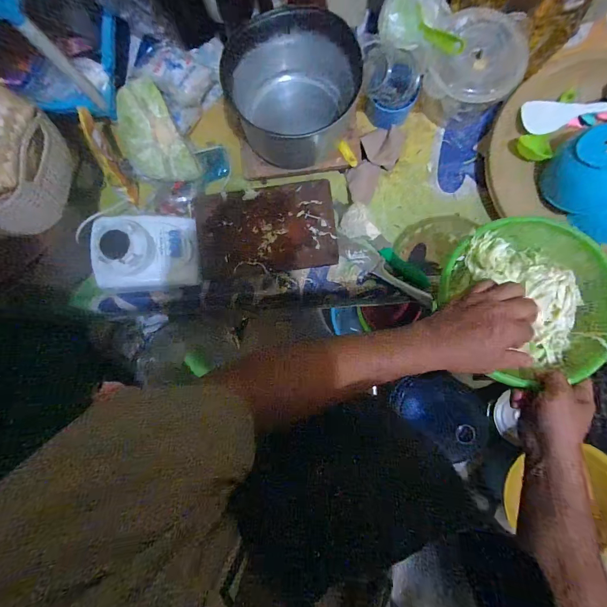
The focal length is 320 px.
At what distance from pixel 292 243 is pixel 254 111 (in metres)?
0.264

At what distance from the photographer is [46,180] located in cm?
49.0

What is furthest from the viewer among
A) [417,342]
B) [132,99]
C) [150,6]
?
[150,6]

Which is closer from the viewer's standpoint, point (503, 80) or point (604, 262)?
point (604, 262)

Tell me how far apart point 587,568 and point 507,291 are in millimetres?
283

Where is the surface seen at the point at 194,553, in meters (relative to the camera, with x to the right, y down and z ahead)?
(-0.090, 0.205, 0.259)

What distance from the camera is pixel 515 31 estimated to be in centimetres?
55.7

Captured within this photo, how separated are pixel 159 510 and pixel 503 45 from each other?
32.91 inches

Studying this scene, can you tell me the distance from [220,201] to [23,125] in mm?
304

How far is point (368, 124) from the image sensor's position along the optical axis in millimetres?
679

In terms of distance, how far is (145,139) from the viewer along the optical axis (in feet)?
1.925

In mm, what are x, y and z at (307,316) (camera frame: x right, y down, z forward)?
(9, 29, 683)

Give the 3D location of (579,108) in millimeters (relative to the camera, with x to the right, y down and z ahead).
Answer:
(548, -387, 633)

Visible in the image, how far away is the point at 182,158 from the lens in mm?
616

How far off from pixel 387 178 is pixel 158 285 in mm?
522

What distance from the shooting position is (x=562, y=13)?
0.489 m

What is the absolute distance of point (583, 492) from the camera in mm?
343

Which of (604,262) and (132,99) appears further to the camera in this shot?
(132,99)

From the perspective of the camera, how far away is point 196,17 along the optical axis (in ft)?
2.288

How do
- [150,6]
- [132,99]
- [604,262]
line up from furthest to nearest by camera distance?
[150,6] > [132,99] > [604,262]

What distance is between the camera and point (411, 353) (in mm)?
353

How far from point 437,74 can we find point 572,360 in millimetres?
538
